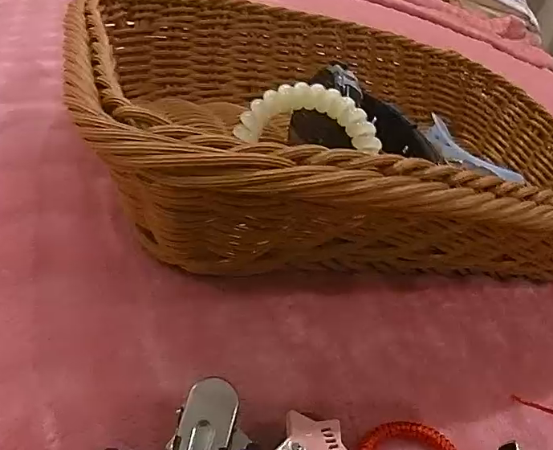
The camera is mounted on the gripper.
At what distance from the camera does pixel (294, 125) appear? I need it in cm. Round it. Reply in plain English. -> In camera coordinates, pixel (294, 125) has a depth of 18 centimetres.
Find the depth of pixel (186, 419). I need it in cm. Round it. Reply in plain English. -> The estimated depth of pixel (186, 419) from the camera is 12 centimetres.
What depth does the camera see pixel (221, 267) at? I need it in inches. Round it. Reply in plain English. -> Measured from the camera, pixel (221, 267) is 6 inches away.
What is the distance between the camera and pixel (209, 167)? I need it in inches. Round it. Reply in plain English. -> The depth of pixel (209, 167) is 4 inches.
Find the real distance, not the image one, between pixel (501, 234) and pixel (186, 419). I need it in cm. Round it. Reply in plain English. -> Pixel (186, 419) lies at a distance from pixel (501, 234) of about 14 centimetres.
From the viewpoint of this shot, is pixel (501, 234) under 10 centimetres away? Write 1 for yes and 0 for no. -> 0
